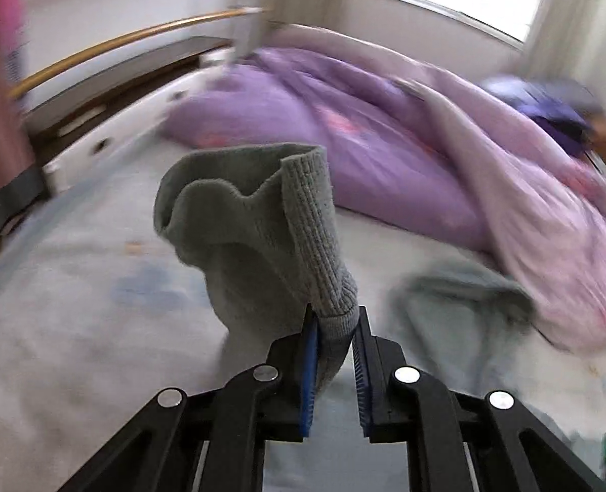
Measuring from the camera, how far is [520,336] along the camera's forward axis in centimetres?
47.3

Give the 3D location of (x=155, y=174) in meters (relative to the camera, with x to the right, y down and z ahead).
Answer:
(-0.304, -0.142, 0.574)

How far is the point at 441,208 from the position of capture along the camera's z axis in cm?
59.3

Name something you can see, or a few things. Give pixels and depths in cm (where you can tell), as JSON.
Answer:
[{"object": "rumpled purple quilt", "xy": [386, 138], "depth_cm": 67.4}, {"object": "hood", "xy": [457, 300], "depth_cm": 50.8}, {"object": "pale sheet", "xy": [57, 326]}]

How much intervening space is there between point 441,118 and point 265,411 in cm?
75.0

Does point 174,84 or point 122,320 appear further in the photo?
point 174,84

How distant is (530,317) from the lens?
0.487m

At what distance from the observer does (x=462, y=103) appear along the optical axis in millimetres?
836

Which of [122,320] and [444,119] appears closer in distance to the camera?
[122,320]

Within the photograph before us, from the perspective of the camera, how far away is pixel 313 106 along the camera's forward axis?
0.708 meters

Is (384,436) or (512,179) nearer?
(384,436)

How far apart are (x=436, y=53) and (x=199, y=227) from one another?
2.327 m

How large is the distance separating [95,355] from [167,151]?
45.4cm

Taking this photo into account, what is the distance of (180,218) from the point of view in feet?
0.460

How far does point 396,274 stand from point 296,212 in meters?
0.471

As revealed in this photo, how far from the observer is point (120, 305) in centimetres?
39.8

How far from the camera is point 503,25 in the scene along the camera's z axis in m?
1.436

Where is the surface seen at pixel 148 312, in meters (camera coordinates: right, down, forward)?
(-0.225, 0.096, 0.404)
